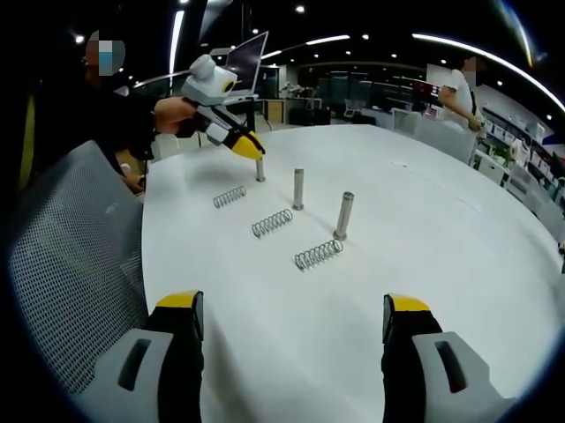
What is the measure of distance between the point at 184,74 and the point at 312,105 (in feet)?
12.875

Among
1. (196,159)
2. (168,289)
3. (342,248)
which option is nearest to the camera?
(168,289)

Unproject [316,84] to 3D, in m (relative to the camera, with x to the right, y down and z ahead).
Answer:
(0.773, -3.712, 4.313)

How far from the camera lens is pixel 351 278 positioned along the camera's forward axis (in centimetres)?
17.0

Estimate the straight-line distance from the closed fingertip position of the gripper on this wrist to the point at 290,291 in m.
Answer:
0.035

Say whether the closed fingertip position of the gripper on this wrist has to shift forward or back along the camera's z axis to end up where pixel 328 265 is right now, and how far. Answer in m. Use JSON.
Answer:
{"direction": "forward", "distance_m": 0.058}

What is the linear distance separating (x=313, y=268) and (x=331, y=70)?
573.1cm

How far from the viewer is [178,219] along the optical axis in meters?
0.242

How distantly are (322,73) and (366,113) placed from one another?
1831 mm

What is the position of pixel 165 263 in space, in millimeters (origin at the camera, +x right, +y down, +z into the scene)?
(-143, 56, 177)

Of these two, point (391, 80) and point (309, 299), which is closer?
point (309, 299)

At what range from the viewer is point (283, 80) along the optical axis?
4481 millimetres

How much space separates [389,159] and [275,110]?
4.618 metres

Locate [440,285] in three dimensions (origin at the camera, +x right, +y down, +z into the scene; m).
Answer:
(0.171, 0.079, 0.148)

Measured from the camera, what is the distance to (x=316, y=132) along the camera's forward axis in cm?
69.1

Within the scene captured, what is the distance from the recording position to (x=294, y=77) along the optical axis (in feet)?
14.713

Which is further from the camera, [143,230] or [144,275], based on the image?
[143,230]

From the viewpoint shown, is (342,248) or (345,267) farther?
(342,248)

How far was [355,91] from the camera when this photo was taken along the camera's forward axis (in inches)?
152.16

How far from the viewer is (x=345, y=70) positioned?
149.60 inches

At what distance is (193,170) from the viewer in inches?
15.30

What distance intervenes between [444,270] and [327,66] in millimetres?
5841

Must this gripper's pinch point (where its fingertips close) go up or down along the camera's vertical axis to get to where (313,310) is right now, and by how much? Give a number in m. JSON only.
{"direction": "down", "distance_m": 0.020}

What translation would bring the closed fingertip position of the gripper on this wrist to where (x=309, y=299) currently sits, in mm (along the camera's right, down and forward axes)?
(14, 13, 28)

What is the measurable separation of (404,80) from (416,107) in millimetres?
1533

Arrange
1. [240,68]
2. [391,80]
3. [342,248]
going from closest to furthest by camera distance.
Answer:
[342,248], [240,68], [391,80]

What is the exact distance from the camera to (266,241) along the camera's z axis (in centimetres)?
21.2
